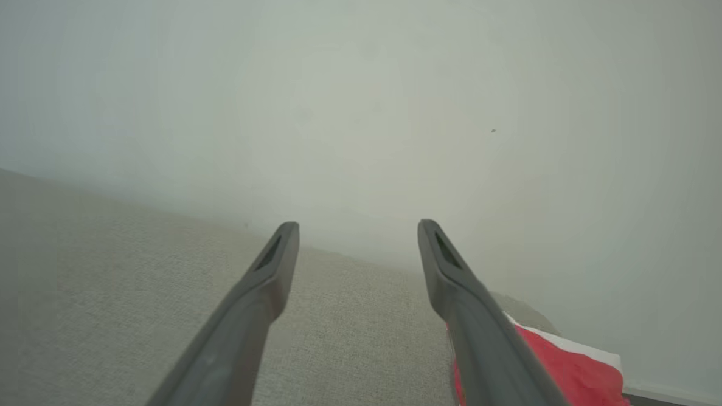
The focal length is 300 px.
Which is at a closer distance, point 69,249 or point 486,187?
point 69,249

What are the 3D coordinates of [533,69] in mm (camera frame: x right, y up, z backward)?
(261, 202, -438)

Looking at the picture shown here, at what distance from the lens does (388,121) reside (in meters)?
0.494

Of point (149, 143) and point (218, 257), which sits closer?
point (218, 257)

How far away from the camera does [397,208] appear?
56.1 cm

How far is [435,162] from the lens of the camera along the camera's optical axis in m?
0.516

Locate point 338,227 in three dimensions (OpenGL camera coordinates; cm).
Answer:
(-4.5, -4.7, -59.0)

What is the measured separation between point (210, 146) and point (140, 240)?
23.6 cm

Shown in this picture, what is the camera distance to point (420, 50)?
1.455 feet

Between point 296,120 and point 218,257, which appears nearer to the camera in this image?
point 218,257

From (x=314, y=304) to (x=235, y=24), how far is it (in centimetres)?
43.2

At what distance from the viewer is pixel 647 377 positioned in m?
0.672

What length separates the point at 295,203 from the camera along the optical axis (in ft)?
1.891

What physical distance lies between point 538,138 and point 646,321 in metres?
0.499

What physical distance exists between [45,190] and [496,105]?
26.68 inches

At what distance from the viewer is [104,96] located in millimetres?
524

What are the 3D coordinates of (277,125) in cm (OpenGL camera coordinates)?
(-14.5, 13.4, -51.5)

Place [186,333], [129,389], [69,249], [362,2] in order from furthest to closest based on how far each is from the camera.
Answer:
[362,2], [69,249], [186,333], [129,389]

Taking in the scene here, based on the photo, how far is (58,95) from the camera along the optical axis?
0.532m

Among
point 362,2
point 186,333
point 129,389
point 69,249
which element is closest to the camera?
point 129,389

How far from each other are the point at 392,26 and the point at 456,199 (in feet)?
0.998

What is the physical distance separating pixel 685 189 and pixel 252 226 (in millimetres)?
797

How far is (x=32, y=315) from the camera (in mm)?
247
